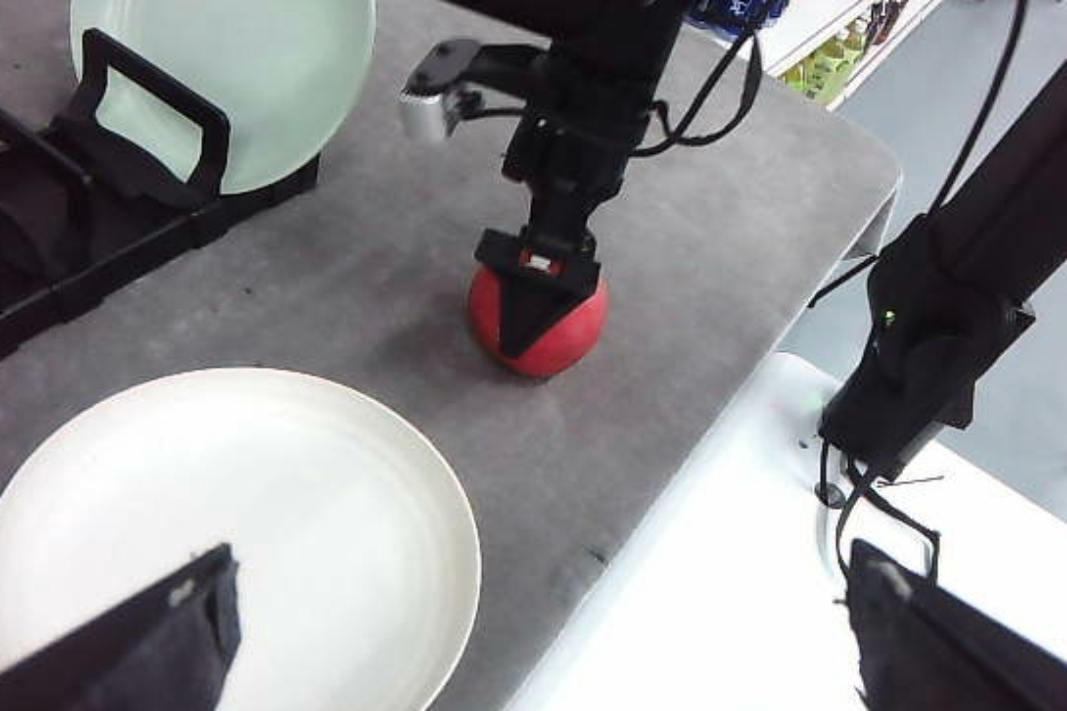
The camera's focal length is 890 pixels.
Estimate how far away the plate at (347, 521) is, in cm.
38.9
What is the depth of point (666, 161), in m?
0.76
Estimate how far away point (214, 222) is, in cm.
52.8
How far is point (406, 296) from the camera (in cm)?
55.3
